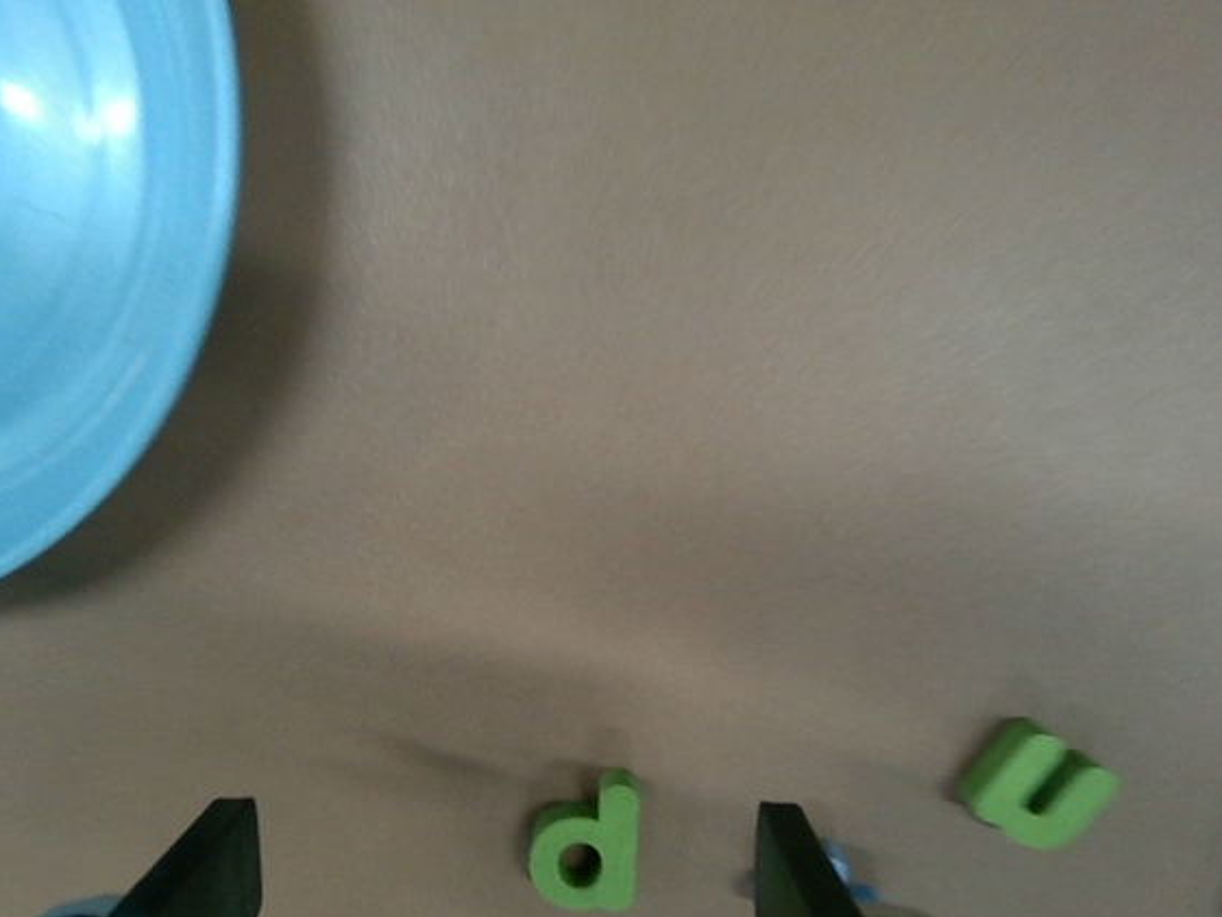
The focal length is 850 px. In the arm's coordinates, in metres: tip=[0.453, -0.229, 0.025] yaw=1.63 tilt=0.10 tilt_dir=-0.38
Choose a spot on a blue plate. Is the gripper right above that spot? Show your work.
Blue plate: pixel (46, 142)
Where the gripper would land: (521, 776)
Offset right in the image ≈ -0.088 m
Offset up in the image ≈ 0.138 m
Image right, in the arm's axes = (cos(yaw), sin(yaw)) = (cos(1.63), sin(1.63)) = (-0.059, 0.998)
Image up, in the arm's axes = (-sin(yaw), cos(yaw)) = (-0.998, -0.059)
Move = offset right · image right + offset up · image up = -0.088 · (-0.059, 0.998) + 0.138 · (-0.998, -0.059) = (-0.133, -0.096) m
Goal = tip + move = (0.453, -0.229) + (-0.133, -0.096) = (0.320, -0.325) m
Length of the move = √((-0.133)² + (-0.096)²) = 0.164 m
Lined up (within 0.02 m)? 0.164 ≥ 0.02, so no
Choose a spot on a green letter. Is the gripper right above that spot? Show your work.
Green letter: pixel (593, 833)
Where the gripper would land: (521, 776)
Offset right in the image ≈ 0.016 m
Offset up in the image ≈ -0.011 m
Image right, in the arm's axes = (cos(yaw), sin(yaw)) = (cos(1.63), sin(1.63)) = (-0.059, 0.998)
Image up, in the arm's axes = (-sin(yaw), cos(yaw)) = (-0.998, -0.059)
Move = offset right · image right + offset up · image up = 0.016 · (-0.059, 0.998) + (-0.011) · (-0.998, -0.059) = (0.010, 0.017) m
Goal = tip + move = (0.453, -0.229) + (0.010, 0.017) = (0.463, -0.212) m
Length of the move = √(0.010² + 0.017²) = 0.01972 m
Lined up (within 0.02 m)? 0.01972 < 0.02, so yes
